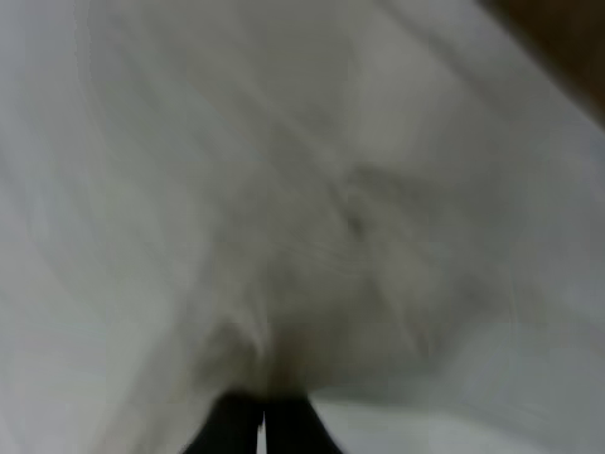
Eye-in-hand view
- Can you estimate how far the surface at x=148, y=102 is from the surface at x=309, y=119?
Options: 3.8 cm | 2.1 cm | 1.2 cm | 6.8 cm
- 3.8 cm
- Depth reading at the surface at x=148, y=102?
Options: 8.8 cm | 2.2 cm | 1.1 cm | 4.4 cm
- 8.8 cm
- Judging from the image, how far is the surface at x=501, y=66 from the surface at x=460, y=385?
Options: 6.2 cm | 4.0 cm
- 6.2 cm
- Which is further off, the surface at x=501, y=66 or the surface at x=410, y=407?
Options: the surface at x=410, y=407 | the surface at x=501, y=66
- the surface at x=410, y=407
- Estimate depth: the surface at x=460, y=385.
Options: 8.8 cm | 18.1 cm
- 8.8 cm
